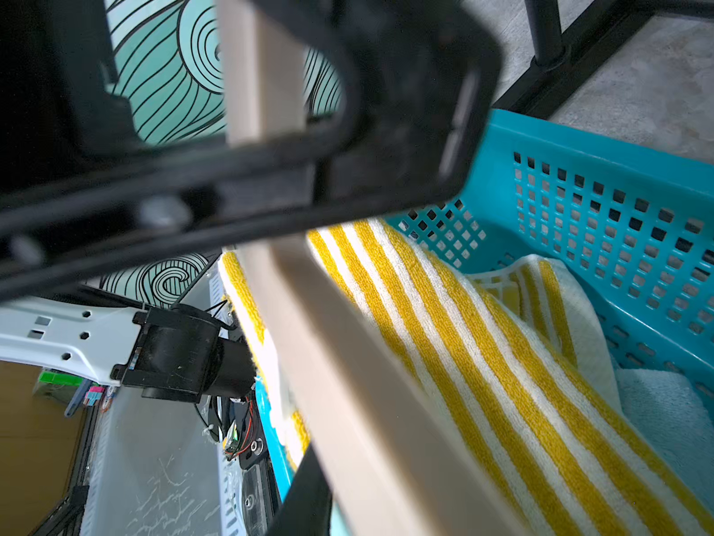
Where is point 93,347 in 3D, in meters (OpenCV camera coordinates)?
(-0.234, 0.066, 0.270)

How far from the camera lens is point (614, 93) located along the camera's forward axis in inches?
10.51

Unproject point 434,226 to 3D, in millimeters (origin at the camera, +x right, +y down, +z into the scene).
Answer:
(67, -33, 255)

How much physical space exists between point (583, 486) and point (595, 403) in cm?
3.7

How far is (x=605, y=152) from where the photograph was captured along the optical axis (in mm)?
153

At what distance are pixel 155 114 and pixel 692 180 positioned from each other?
573 millimetres

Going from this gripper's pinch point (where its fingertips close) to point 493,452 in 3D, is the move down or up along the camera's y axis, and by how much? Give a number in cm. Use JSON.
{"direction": "down", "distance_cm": 3.8}

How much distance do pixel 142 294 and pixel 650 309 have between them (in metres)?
0.747

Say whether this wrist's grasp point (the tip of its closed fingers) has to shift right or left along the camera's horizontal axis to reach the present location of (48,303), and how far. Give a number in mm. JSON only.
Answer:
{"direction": "left", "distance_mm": 272}

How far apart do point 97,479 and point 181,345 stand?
49.4cm

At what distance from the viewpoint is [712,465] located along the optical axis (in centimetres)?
14.2

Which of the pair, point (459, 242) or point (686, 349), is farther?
point (459, 242)

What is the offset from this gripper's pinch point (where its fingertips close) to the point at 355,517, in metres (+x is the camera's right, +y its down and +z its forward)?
(-0.002, -0.023, -0.061)

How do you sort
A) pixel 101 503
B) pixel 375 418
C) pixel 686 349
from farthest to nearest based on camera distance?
1. pixel 101 503
2. pixel 686 349
3. pixel 375 418

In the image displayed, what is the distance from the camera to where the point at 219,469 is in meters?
0.378

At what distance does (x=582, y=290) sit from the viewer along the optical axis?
21.3cm

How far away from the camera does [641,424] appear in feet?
0.517

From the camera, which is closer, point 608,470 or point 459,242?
point 608,470

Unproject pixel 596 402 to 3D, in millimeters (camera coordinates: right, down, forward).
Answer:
(121, 64, 151)

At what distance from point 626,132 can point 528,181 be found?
12.5 cm

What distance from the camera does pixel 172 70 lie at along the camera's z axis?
424mm

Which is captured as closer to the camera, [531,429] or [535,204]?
[531,429]

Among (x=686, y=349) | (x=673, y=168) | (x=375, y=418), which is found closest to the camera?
(x=375, y=418)

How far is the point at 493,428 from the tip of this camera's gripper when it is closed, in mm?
99

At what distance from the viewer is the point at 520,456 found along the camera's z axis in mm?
149

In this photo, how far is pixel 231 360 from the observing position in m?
0.369

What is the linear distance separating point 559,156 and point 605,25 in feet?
0.654
